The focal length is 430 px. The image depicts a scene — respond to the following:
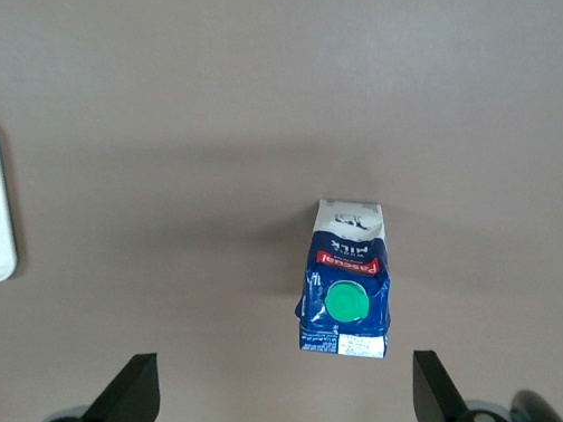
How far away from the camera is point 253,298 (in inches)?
22.66

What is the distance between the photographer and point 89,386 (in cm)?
64.7

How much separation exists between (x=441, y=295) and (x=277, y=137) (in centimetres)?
28.7

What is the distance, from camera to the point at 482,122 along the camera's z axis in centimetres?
47.9

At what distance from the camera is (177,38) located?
0.50 metres

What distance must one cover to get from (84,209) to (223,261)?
0.19 metres

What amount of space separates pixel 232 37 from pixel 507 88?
0.32 m

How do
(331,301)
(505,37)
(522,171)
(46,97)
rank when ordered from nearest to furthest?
(331,301) → (505,37) → (522,171) → (46,97)

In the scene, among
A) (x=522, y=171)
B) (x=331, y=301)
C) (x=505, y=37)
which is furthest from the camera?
(x=522, y=171)

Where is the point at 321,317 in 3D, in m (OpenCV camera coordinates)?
(0.033, 0.086, 0.351)

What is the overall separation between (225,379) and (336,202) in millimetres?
300

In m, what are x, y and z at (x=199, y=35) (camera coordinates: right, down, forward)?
(-0.093, -0.201, 0.496)

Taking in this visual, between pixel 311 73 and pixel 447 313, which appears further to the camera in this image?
pixel 447 313

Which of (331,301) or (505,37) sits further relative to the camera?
(505,37)

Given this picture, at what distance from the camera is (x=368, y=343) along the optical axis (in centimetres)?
34.8

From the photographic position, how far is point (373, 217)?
0.47 metres

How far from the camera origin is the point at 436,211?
0.51 metres

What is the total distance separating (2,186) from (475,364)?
656 millimetres

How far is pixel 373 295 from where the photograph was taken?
0.34m

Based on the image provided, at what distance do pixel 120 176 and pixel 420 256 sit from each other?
15.29 inches

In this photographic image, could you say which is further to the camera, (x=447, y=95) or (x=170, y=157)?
(x=170, y=157)

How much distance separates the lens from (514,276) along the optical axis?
52.1cm

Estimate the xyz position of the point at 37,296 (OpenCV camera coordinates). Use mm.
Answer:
(-332, 116, 616)
